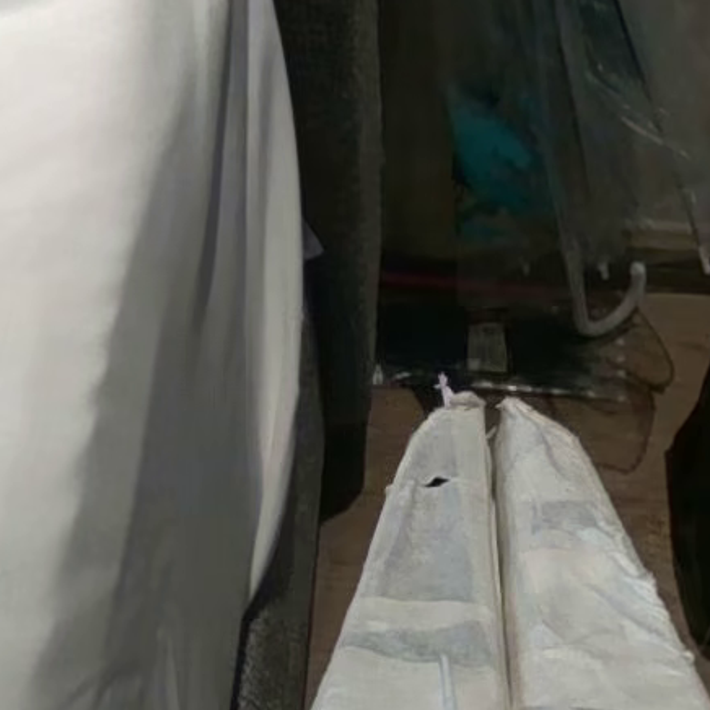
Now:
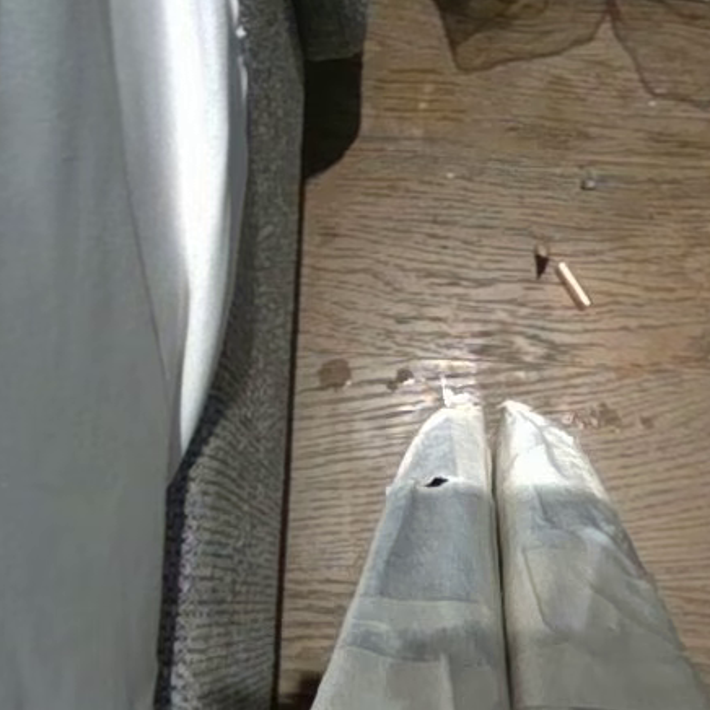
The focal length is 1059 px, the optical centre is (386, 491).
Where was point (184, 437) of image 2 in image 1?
[253, 583]
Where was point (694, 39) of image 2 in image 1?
[614, 427]
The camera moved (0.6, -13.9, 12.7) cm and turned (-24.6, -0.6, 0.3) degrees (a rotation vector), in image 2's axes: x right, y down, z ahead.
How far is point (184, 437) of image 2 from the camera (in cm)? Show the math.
In image 1: (253, 583)
Lens distortion: small
Without the rotation = (253, 583) rotated by (24.6, 0.6, -0.3) degrees = (256, 114)
Disparity in y = 114 − 437 = -323 px
Pixels from centre = 114 − 491 = -377 px
Depth = (focal length × move down − pixels from centre × move ahead) ÷ disparity = (1059 × (-13.9) − (-377) × 12.7) ÷ (-323) = (-14720.1 − (-4787.9)) ÷ (-323) = -9932.2 ÷ (-323) = 30.7 cm
